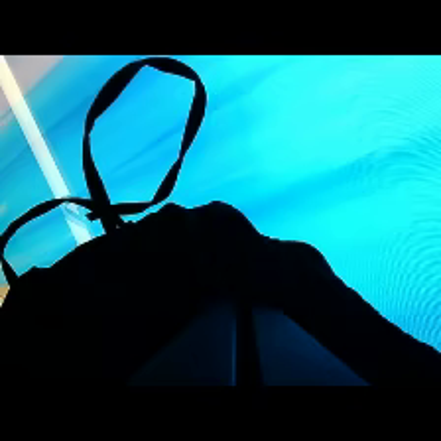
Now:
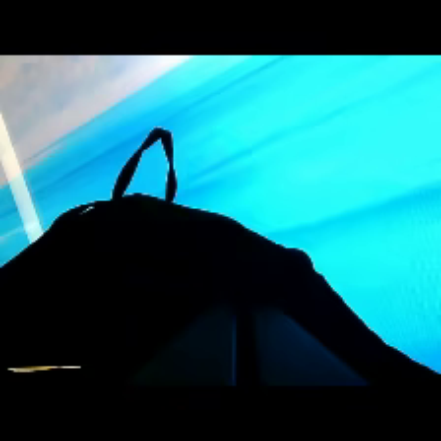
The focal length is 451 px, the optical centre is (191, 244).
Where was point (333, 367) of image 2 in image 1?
on the gripper
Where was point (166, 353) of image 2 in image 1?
on the gripper
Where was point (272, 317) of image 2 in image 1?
on the gripper
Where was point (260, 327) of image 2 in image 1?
on the gripper
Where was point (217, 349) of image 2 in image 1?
on the gripper
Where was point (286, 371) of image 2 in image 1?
on the gripper
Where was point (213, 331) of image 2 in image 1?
on the gripper
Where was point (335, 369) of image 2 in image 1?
on the gripper
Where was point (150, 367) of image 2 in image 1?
on the gripper
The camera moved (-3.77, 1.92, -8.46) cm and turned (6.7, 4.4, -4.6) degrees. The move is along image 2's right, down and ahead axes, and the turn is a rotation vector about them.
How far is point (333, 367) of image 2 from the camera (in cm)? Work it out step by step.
Same point in image 1: it moves with the camera, so can't triangulate
Depth ~ 10.6 cm
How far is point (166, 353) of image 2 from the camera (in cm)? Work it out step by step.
Same point in image 1: it moves with the camera, so can't triangulate
Depth ~ 11.2 cm
